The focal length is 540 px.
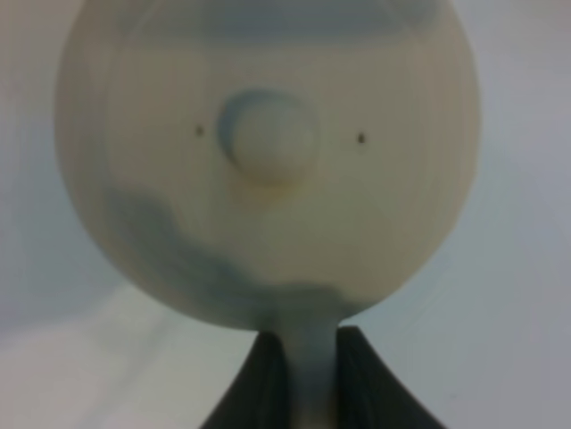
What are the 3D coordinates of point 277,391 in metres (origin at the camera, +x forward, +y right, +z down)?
(0.091, -0.002, 0.030)

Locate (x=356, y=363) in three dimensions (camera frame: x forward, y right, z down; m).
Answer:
(0.097, 0.012, 0.026)

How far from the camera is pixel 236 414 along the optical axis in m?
0.084

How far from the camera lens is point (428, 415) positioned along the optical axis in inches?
3.25

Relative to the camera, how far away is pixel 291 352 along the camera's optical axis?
109 millimetres

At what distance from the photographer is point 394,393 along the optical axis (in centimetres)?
8.7

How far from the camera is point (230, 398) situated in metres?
0.089

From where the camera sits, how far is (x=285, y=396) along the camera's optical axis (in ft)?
0.326

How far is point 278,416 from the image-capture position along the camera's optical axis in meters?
0.090

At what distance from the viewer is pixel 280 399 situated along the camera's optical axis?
0.308 ft

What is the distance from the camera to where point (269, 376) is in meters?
0.094
